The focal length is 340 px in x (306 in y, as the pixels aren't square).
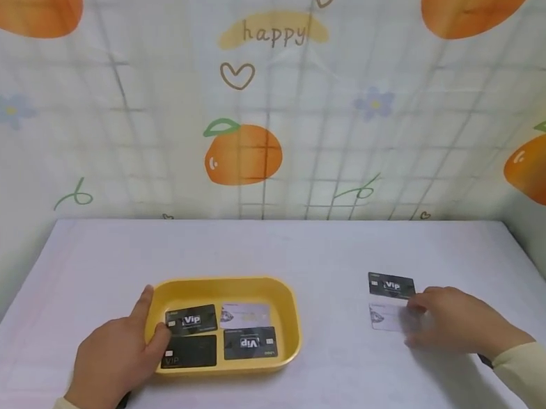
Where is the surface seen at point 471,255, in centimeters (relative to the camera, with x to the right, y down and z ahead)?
(40.3, 11.6, 71.6)

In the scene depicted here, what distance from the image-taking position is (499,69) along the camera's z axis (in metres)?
0.566

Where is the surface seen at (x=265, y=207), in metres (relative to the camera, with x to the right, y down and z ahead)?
(-0.018, 0.007, 0.794)

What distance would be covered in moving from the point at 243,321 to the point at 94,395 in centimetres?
24.5

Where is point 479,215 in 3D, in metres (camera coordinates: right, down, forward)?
(0.489, 0.030, 0.839)

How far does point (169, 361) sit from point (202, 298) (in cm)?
12.0

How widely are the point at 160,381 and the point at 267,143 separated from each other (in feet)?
1.555

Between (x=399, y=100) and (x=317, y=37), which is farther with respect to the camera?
(x=399, y=100)

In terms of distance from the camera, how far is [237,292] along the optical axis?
0.609 metres

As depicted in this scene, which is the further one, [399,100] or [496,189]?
[496,189]

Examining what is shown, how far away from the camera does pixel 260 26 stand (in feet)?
1.632

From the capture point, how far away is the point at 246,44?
51.4 cm

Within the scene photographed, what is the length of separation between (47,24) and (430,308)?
71.6 cm

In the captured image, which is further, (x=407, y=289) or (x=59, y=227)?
(x=59, y=227)

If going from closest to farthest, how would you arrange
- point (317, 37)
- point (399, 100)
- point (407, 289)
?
point (317, 37) → point (399, 100) → point (407, 289)

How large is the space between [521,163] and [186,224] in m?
0.712

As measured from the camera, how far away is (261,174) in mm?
717

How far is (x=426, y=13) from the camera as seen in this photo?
1.603ft

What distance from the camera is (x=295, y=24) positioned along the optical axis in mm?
502

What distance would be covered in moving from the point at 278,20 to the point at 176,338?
56.3 centimetres

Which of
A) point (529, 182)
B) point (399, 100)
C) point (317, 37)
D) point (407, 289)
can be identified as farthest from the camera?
point (529, 182)

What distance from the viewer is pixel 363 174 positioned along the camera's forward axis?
2.366 feet

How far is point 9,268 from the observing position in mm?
671
